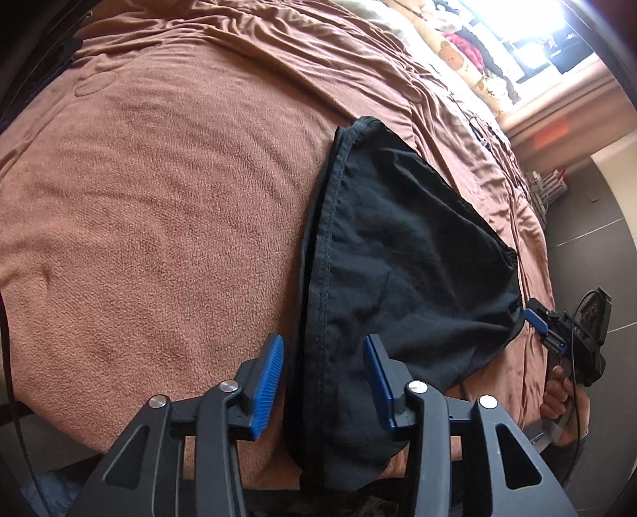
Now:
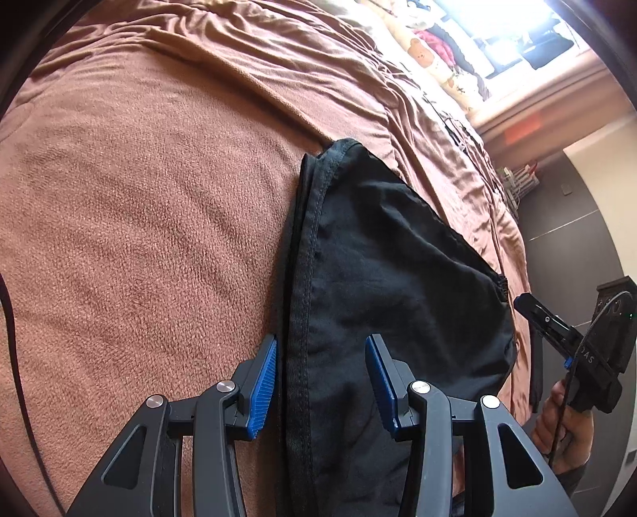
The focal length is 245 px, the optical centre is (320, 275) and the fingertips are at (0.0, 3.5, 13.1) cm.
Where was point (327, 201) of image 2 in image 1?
[353, 157]
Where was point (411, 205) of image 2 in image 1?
[421, 170]
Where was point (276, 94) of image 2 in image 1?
[316, 84]
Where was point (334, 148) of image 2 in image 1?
[358, 121]
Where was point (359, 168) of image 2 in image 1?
[378, 137]
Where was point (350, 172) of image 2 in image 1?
[371, 138]
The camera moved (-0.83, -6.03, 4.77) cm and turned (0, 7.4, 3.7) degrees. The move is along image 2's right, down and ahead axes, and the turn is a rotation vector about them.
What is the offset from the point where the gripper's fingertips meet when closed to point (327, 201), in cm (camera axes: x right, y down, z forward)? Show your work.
Same point in image 1: (353, 157)
Lens distortion: too large to triangulate
Depth: about 16.1 cm
Right of the camera = (x - centre x) * depth / focal length = (327 - 320) * 16.1 / 245 = 0.5 cm
Down from the camera = (y - centre y) * depth / focal length = (201 - 275) * 16.1 / 245 = -4.9 cm
Offset = (right, down, depth) - fingertips = (0.5, -4.9, 16.1) - (0.0, 3.5, 13.1) = (0.5, -8.4, 3.0) cm
Would closing now pinch that exact spot? no
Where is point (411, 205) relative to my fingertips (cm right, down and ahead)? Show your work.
Same point in image 1: (421, 170)
Lens distortion: too large to triangulate
Depth: about 20.3 cm
Right of the camera: about 8.2 cm
Down from the camera: about -6.3 cm
Offset = (right, down, depth) - fingertips = (8.2, -6.3, 20.3) - (0.0, 3.5, 13.1) = (8.2, -9.8, 7.2) cm
Would closing now pinch that exact spot? no
